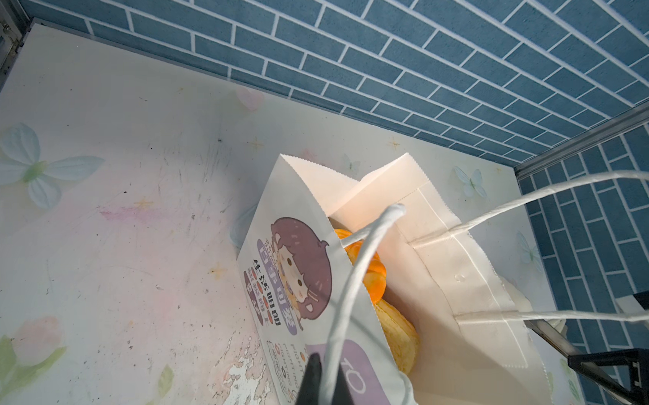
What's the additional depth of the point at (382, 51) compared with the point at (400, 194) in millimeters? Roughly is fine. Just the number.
275
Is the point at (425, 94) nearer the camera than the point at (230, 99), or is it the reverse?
point at (230, 99)
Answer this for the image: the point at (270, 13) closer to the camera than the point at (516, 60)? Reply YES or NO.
YES.
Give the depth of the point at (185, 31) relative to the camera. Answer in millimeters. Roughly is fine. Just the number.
440
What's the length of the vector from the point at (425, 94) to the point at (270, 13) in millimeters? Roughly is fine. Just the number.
349
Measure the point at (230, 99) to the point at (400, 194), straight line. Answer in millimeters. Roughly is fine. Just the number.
403
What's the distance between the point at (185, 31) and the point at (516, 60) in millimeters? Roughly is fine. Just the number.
610
